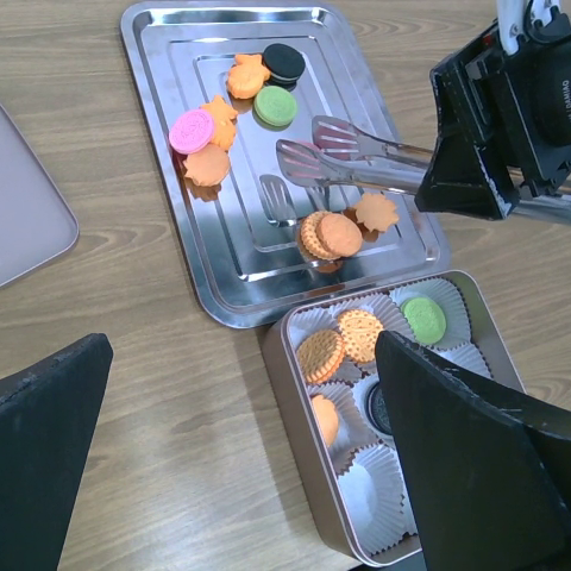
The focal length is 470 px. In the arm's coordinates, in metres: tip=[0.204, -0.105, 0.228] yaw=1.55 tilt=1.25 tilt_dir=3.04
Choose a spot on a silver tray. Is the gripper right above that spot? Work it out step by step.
Silver tray: at (249, 270)
Going straight down, the gripper lands at: (173, 414)
Offset right in the picture ≈ 0.059 m
Offset up in the picture ≈ 0.124 m
Picture right, in the arm's axes = (cos(yaw), sin(yaw)) = (cos(1.55), sin(1.55)) = (0.021, 1.000)
Picture up, in the arm's axes = (-sin(yaw), cos(yaw)) = (-1.000, 0.021)
Move = offset right × picture right + offset up × picture up = 0.059 × (0.021, 1.000) + 0.124 × (-1.000, 0.021) = (-0.123, 0.062) m
New position = tip + move = (0.204, -0.105) + (-0.123, 0.062) = (0.081, -0.043) m
Length of the move = √((-0.123)² + 0.062²) = 0.138 m
Lined up (within 0.02 m)? 0.138 ≥ 0.02, so no
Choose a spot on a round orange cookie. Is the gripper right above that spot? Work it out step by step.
Round orange cookie: at (359, 326)
Going straight down, the gripper lands at: (173, 414)
Offset right in the picture ≈ 0.155 m
Offset up in the picture ≈ 0.076 m
Picture right, in the arm's axes = (cos(yaw), sin(yaw)) = (cos(1.55), sin(1.55)) = (0.021, 1.000)
Picture up, in the arm's axes = (-sin(yaw), cos(yaw)) = (-1.000, 0.021)
Move = offset right × picture right + offset up × picture up = 0.155 × (0.021, 1.000) + 0.076 × (-1.000, 0.021) = (-0.073, 0.157) m
New position = tip + move = (0.204, -0.105) + (-0.073, 0.157) = (0.131, 0.052) m
Length of the move = √((-0.073)² + 0.157²) = 0.173 m
Lined up (within 0.02 m)? 0.173 ≥ 0.02, so no
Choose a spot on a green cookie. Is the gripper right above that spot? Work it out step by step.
Green cookie: at (426, 318)
Going straight down, the gripper lands at: (173, 414)
Offset right in the picture ≈ 0.225 m
Offset up in the picture ≈ 0.089 m
Picture right, in the arm's axes = (cos(yaw), sin(yaw)) = (cos(1.55), sin(1.55)) = (0.021, 1.000)
Picture up, in the arm's axes = (-sin(yaw), cos(yaw)) = (-1.000, 0.021)
Move = offset right × picture right + offset up × picture up = 0.225 × (0.021, 1.000) + 0.089 × (-1.000, 0.021) = (-0.084, 0.227) m
New position = tip + move = (0.204, -0.105) + (-0.084, 0.227) = (0.120, 0.122) m
Length of the move = √((-0.084)² + 0.227²) = 0.242 m
Lined up (within 0.02 m)? 0.242 ≥ 0.02, so no
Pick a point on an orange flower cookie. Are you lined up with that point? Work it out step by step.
Orange flower cookie: at (223, 112)
Going straight down, the gripper lands at: (173, 414)
Offset right in the picture ≈ 0.029 m
Offset up in the picture ≈ 0.276 m
Picture right, in the arm's axes = (cos(yaw), sin(yaw)) = (cos(1.55), sin(1.55)) = (0.021, 1.000)
Picture up, in the arm's axes = (-sin(yaw), cos(yaw)) = (-1.000, 0.021)
Move = offset right × picture right + offset up × picture up = 0.029 × (0.021, 1.000) + 0.276 × (-1.000, 0.021) = (-0.275, 0.035) m
New position = tip + move = (0.204, -0.105) + (-0.275, 0.035) = (-0.071, -0.070) m
Length of the move = √((-0.275)² + 0.035²) = 0.277 m
Lined up (within 0.02 m)? 0.277 ≥ 0.02, so no
